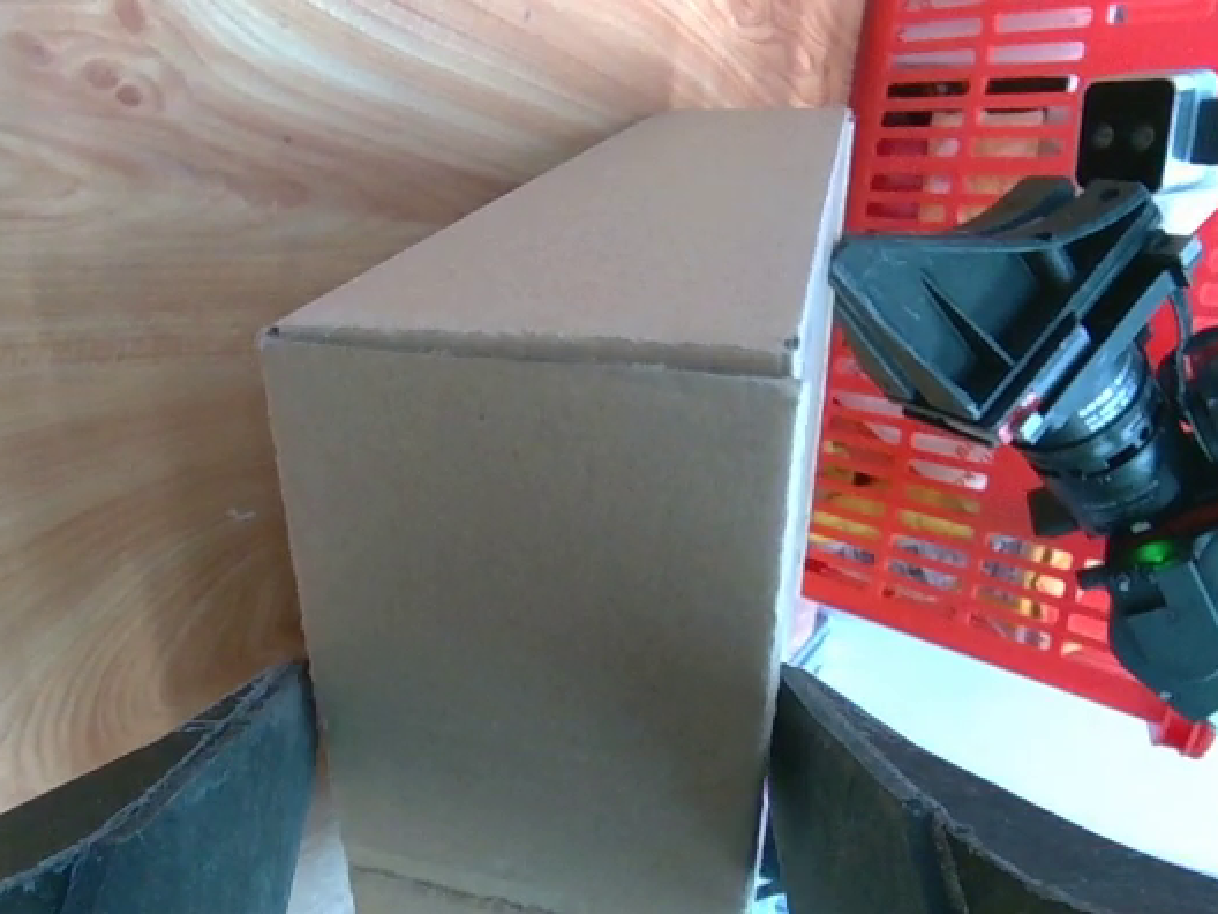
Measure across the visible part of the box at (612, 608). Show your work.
True size ≈ 6.1 cm
Edge pixels: (303, 608), (787, 608)
Apparent size = 787 - 303 = 484 px
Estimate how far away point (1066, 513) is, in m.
0.46
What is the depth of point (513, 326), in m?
0.11
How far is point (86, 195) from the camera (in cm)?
14.8
